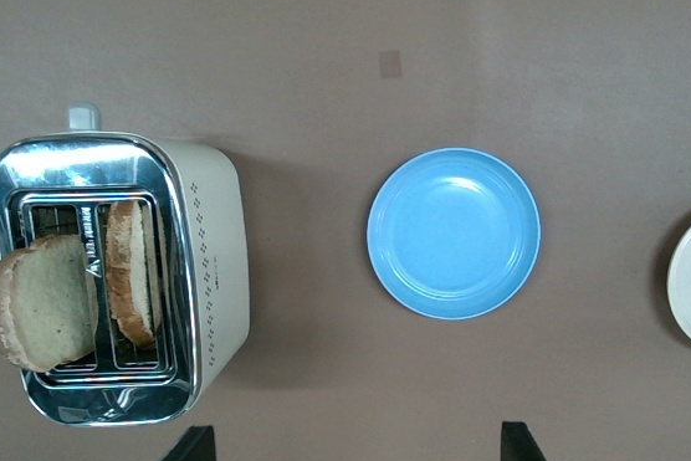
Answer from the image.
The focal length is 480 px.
Where, left or right, would the toaster be in a top-bottom flipped copy of the picture?

Left

Would a small leftward shift of the gripper, as seen by the wrist camera, take it toward or away from the toaster?

Toward

